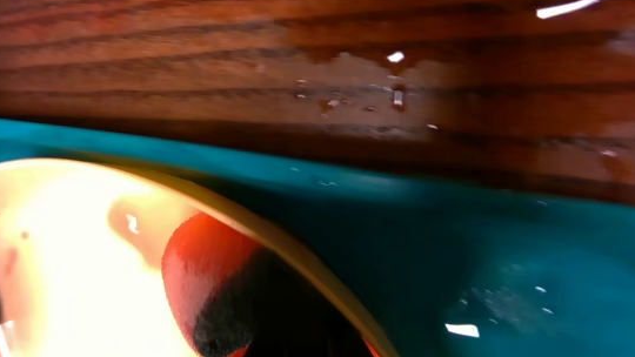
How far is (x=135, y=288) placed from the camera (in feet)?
0.406

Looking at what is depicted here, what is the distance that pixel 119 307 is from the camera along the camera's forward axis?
128 mm

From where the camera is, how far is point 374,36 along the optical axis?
0.081 metres

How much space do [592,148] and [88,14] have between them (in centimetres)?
12.5

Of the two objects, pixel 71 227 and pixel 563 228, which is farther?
pixel 71 227

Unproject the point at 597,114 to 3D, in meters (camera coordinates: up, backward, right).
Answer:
(0.012, -0.074, 0.054)

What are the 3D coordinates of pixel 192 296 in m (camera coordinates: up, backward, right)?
(-0.031, -0.099, -0.033)

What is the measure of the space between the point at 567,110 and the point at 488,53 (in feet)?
0.062

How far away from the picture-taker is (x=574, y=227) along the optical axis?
0.262 feet

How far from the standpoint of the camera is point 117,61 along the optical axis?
102 mm

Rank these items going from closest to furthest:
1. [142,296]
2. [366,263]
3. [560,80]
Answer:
[560,80]
[366,263]
[142,296]

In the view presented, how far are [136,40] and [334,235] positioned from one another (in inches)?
2.85

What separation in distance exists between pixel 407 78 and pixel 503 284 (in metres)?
0.051

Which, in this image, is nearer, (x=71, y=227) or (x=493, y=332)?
(x=493, y=332)

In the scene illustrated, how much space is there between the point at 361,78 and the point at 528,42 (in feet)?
0.108

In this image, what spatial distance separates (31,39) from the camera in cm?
10.9

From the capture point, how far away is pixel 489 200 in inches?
3.26

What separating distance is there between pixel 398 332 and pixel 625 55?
0.076 m

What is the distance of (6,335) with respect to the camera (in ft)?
0.493

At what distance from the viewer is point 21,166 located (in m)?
0.112

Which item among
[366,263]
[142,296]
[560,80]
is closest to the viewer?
[560,80]

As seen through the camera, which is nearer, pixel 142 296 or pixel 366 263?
pixel 366 263

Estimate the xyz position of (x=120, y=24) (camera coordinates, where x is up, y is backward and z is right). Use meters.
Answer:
(0.041, -0.099, -0.052)
